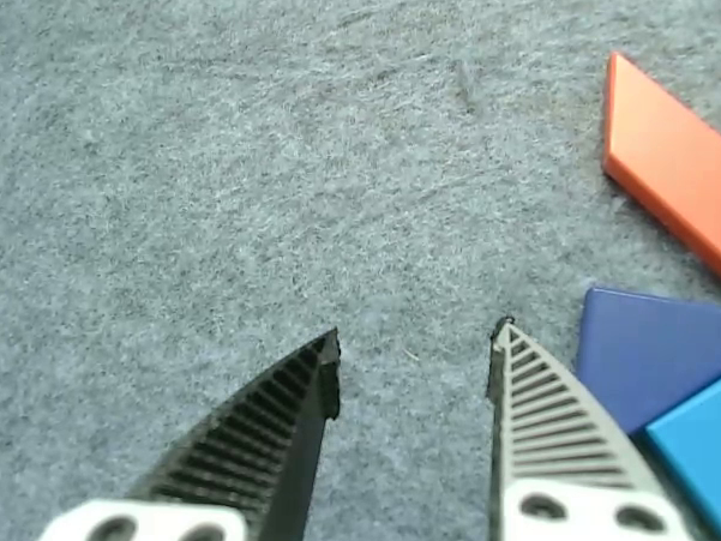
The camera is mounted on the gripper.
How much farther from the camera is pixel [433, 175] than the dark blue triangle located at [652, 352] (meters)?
Around 0.035 m deeper.

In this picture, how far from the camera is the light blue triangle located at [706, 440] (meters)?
0.125 m from the camera.

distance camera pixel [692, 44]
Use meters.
It's about 0.161 m away.

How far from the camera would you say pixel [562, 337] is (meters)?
About 0.147 m.

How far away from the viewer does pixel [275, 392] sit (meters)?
Its depth is about 0.106 m.

